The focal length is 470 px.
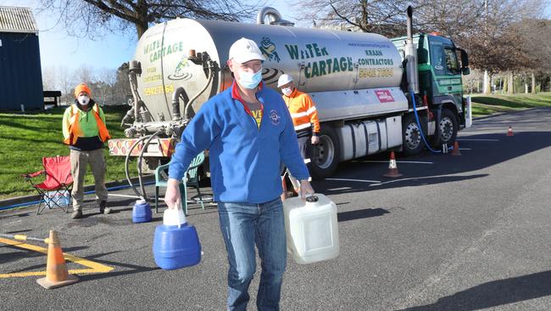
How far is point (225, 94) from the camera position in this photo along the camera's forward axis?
2.92 m

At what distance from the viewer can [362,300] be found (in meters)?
3.70

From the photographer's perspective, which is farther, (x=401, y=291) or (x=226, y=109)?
(x=401, y=291)

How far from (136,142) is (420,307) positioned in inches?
222

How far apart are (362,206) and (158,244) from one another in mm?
4481

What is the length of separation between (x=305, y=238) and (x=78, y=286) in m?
2.32

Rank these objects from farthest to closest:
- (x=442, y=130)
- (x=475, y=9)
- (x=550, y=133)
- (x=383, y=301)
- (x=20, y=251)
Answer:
(x=475, y=9) > (x=550, y=133) > (x=442, y=130) > (x=20, y=251) > (x=383, y=301)

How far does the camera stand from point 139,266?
4.68 metres

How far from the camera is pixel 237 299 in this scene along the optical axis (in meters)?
2.90

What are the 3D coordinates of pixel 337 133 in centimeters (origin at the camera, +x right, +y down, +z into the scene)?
(133, -46, 1002)

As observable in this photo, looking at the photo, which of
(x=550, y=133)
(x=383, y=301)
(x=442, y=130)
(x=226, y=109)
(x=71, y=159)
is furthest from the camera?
(x=550, y=133)

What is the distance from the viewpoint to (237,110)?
2.86 metres

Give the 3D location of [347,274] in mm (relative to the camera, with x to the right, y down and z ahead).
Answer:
(659, 1075, 4266)

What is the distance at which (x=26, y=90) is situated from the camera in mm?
19891

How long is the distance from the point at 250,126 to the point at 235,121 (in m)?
0.10

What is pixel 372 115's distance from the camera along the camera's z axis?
36.2ft

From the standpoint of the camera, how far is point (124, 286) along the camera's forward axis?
4.14 m

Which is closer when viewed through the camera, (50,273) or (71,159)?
(50,273)

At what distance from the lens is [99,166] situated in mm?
7270

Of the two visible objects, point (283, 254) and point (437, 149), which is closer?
point (283, 254)

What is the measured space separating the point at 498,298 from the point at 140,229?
4.34 m

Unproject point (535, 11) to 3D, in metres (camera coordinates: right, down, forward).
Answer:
(22.73, -12.57, 41.06)

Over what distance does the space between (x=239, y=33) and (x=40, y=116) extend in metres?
9.94
